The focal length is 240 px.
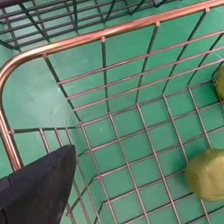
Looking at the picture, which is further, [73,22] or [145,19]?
[73,22]

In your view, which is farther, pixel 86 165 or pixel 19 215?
pixel 86 165

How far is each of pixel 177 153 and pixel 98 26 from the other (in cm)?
14.9

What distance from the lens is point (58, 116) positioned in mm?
239

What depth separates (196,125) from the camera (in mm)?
243

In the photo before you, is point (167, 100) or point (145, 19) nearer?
point (145, 19)

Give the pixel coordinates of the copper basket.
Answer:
(2, 95)

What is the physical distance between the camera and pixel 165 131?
9.49 inches

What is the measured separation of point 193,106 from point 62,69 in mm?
136

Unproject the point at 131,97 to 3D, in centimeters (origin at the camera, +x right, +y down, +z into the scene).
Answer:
(2.0, -1.4, 24.3)

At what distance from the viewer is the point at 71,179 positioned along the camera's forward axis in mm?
102

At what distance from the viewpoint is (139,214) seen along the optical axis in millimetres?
233

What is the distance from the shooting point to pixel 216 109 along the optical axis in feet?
0.81

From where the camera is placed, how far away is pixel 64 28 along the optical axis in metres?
0.25

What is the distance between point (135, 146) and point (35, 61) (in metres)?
0.12

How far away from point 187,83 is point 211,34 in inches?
3.64

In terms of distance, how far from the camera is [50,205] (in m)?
0.08

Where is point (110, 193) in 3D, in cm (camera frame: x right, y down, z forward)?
(-0.1, 7.8, 23.3)
